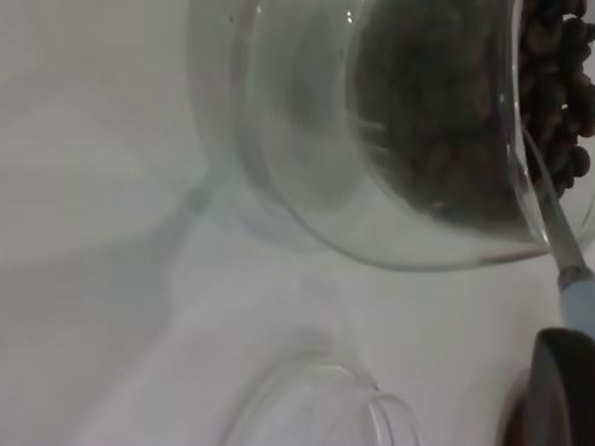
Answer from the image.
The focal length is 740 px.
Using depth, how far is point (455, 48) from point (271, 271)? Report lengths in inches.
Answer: 3 in
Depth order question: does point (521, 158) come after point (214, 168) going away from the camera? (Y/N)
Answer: N
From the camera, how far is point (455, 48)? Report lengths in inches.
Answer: 6 in
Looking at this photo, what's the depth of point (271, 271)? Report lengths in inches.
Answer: 8 in
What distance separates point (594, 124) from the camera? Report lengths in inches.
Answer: 8 in
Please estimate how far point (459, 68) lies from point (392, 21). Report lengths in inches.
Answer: 1 in
